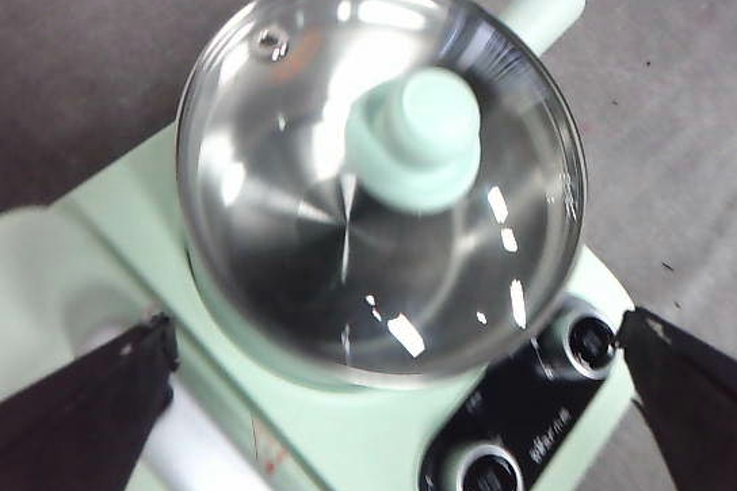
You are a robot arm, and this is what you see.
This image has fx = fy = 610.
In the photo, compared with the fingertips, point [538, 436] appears lower.
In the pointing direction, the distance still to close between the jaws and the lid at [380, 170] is 84 mm.
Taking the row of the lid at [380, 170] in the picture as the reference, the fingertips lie below it.
